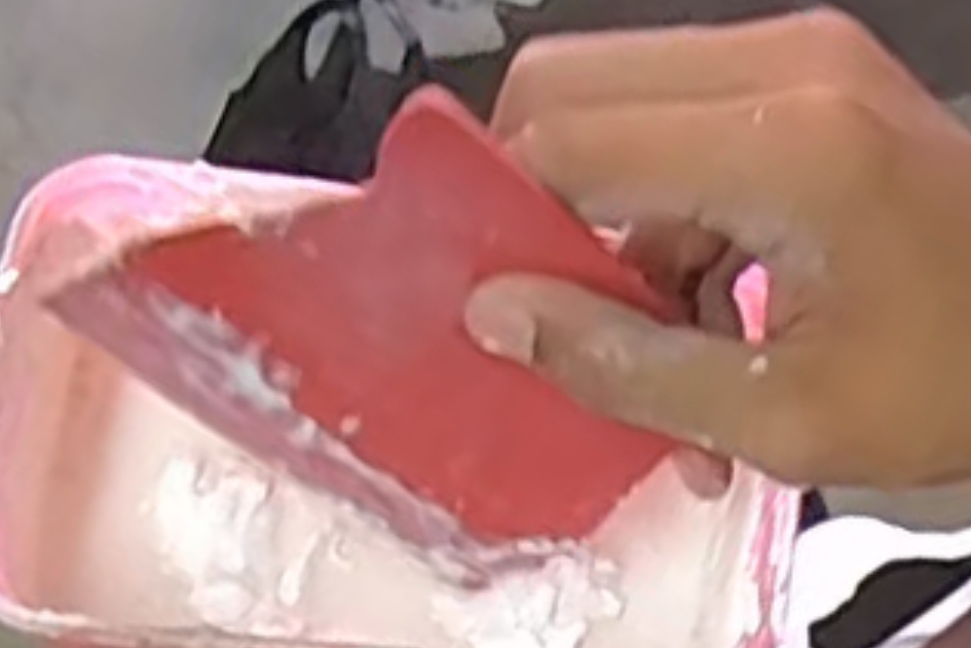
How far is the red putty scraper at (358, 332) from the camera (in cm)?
35.4
